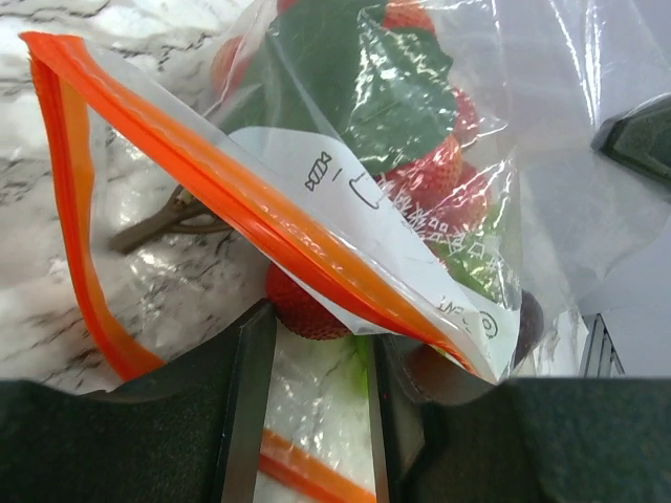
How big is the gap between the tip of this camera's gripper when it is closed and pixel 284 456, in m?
0.056

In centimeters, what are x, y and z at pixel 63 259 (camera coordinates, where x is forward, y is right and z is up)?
(11.5, -7.8, -0.1)

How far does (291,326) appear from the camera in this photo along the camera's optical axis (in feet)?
0.486

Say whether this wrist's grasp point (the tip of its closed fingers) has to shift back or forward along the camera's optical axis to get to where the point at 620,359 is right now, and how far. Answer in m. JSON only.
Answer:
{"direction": "forward", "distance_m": 0.415}

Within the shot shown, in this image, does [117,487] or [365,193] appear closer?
[117,487]

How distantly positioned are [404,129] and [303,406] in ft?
0.360

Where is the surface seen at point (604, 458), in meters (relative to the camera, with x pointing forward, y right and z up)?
(0.030, 0.019, -0.015)

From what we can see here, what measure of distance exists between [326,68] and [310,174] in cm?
3.8

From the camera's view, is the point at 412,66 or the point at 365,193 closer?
the point at 365,193

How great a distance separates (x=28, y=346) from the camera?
0.340 ft

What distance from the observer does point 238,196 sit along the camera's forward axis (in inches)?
3.57

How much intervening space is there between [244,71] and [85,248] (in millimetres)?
75

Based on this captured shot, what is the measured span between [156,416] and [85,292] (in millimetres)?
86

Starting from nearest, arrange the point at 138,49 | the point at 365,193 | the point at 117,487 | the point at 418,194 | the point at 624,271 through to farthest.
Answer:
1. the point at 117,487
2. the point at 365,193
3. the point at 418,194
4. the point at 138,49
5. the point at 624,271

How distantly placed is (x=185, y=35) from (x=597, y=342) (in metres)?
0.587

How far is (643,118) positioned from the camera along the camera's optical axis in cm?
13.9

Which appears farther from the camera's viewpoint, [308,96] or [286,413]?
[286,413]

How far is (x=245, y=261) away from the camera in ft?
0.526

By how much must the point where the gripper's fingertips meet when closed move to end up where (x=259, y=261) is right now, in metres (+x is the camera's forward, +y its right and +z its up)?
(0.016, -0.025, 0.017)

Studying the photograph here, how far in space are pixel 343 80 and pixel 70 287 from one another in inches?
3.93

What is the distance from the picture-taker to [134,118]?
0.284 feet

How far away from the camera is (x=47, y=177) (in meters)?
0.117

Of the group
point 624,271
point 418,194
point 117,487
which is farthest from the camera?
point 624,271

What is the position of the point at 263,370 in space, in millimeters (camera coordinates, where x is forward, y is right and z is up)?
(110, -20, -30)

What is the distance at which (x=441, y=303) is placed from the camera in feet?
0.357

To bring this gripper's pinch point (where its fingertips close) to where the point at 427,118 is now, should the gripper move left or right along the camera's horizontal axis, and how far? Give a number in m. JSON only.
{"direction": "right", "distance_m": 0.036}

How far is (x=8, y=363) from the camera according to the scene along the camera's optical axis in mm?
100
